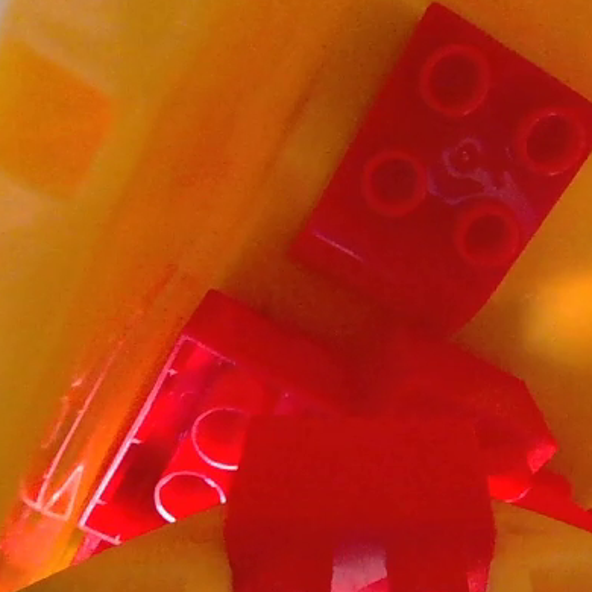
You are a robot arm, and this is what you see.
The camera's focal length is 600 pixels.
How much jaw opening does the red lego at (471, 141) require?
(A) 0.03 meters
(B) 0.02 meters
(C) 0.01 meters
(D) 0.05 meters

(A)

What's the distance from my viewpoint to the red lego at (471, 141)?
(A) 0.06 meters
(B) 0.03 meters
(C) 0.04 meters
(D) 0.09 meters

(D)

